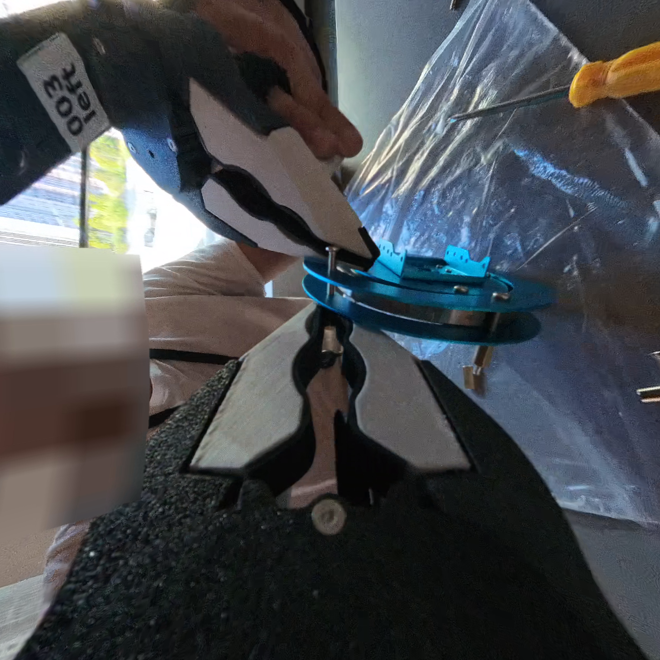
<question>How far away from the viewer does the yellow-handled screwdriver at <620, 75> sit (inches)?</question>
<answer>4.9 inches.</answer>
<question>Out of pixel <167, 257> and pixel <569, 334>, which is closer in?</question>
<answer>Pixel <569, 334>.</answer>
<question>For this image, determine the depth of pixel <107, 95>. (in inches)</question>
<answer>5.8 inches.</answer>
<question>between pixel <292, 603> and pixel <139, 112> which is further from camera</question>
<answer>Pixel <139, 112>.</answer>
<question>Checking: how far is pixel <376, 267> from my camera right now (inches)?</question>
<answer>5.6 inches.</answer>
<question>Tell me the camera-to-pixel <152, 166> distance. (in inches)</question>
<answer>6.5 inches.</answer>
